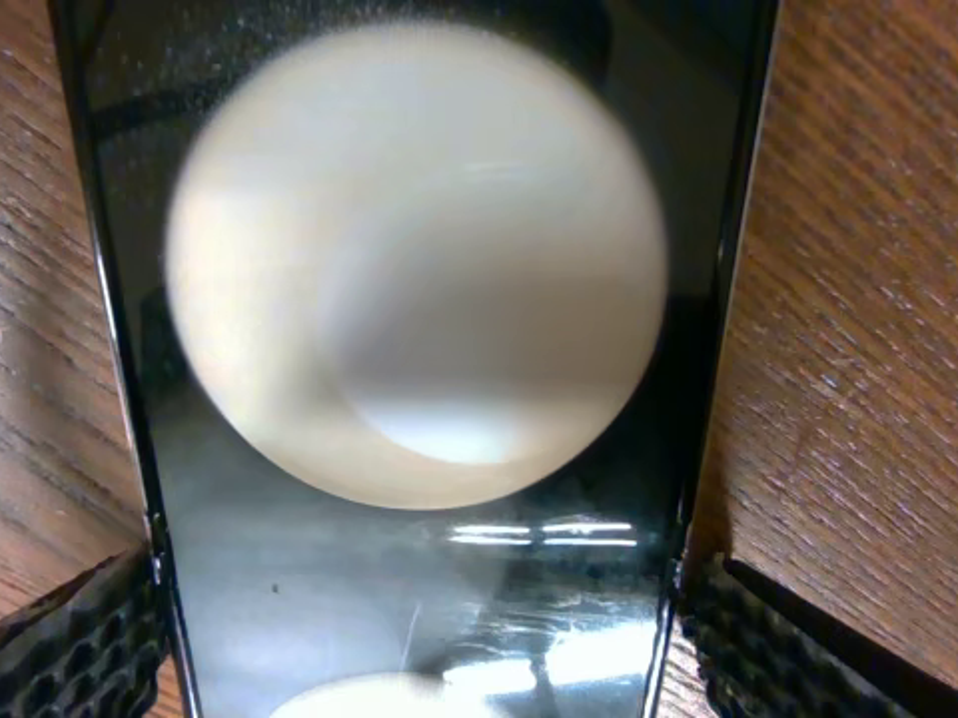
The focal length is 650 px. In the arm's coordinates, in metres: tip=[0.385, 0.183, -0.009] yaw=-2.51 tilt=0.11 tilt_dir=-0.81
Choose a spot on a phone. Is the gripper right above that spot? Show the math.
Phone: pixel (499, 597)
Where the gripper would land: (439, 588)
Offset right in the image ≈ 0.008 m
Offset up in the image ≈ 0.003 m
Image right, in the arm's axes = (cos(yaw), sin(yaw)) = (cos(-2.51), sin(-2.51)) = (-0.807, -0.590)
Image up, in the arm's axes = (-sin(yaw), cos(yaw)) = (0.590, -0.807)
Move = offset right × image right + offset up × image up = 0.008 × (-0.807, -0.590) + 0.003 × (0.590, -0.807) = (-0.005, -0.007) m
New position = tip + move = (0.385, 0.183) + (-0.005, -0.007) = (0.380, 0.176) m
Length of the move = √((-0.005)² + (-0.007)²) = 0.009 m
Lined up (within 0.02 m)? 0.009 < 0.02, so yes
